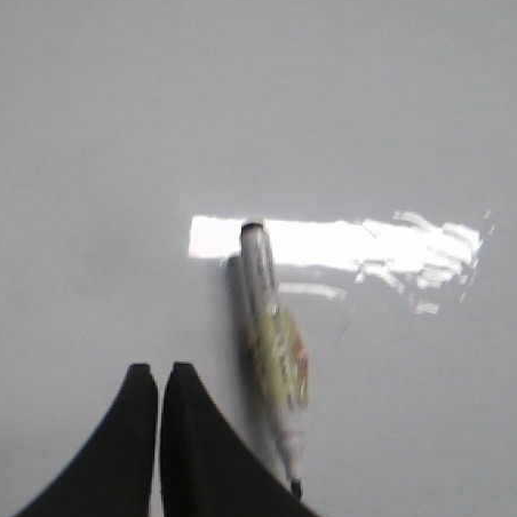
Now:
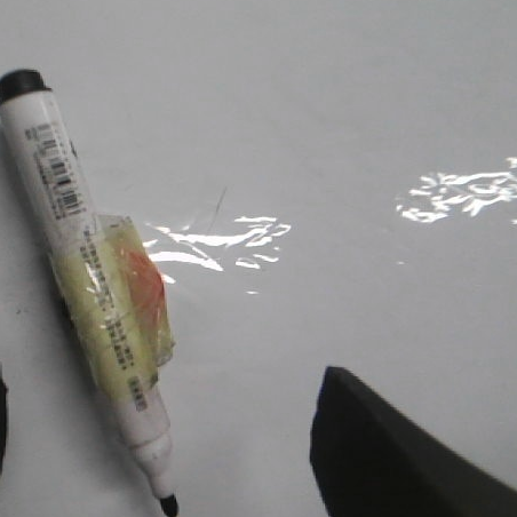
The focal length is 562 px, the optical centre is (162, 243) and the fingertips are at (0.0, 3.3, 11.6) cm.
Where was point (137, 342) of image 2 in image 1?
[294, 374]
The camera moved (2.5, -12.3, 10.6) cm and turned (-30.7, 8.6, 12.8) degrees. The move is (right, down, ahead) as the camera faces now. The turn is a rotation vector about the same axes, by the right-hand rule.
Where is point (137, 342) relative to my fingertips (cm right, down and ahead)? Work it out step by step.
Same point in image 1: (294, 374)
Lens distortion: small
Corrected for the turn = (294, 374) rotated by (30.7, -8.6, -12.8) degrees = (200, 44)
Disparity in y = 44 - 342 = -298 px
Pixels from centre = 44 - 243 = -199 px
Depth = (focal length × move down - pixels from centre × move ahead) / disparity = (562 × (-12.3) - (-199) × 10.6) / (-298) = (-6912.6 - (-2109.4)) / (-298) = -4803.2 / (-298) = 16.1 cm
Right of the camera = (x - centre x) × depth / focal length = (137 - 162) × 16.1 / 562 = -0.7 cm
Down from the camera = (y - centre y) × depth / focal length = (342 - 243) × 16.1 / 562 = 2.8 cm
From the fingertips = (right, down, depth) - fingertips = (-0.7, 2.8, 16.1) - (0.0, 3.3, 11.6) = (-0.7, -0.5, 4.5) cm
Is that point where the fingertips would close? no
